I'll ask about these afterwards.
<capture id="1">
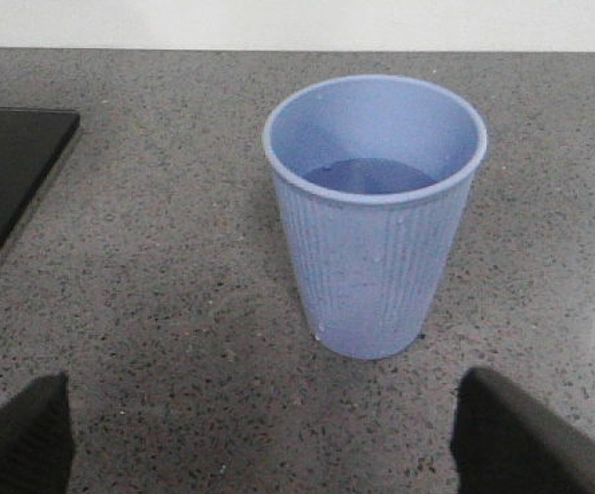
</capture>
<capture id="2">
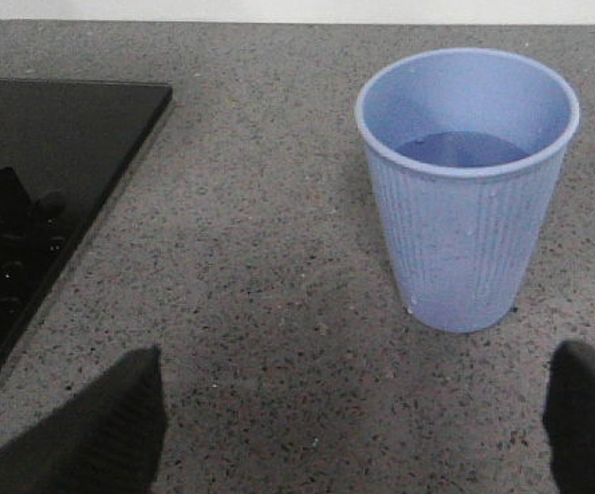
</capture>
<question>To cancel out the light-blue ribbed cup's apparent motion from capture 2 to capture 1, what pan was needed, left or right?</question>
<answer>left</answer>
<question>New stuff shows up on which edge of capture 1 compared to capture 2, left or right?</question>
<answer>right</answer>
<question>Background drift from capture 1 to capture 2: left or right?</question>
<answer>right</answer>
